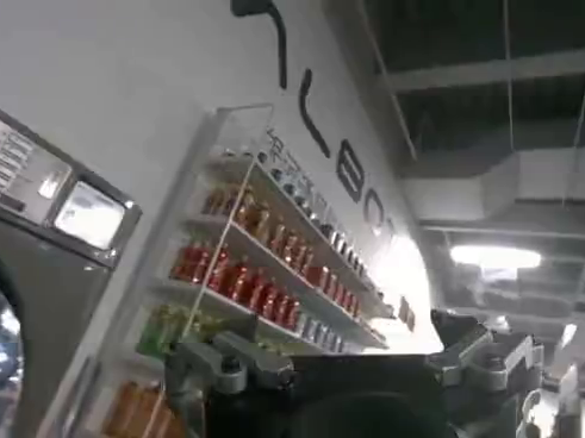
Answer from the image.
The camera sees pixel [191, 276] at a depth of 1.71 m.
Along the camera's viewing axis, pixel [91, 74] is 1.60 m out.
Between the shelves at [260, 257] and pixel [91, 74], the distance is 1.05 m.
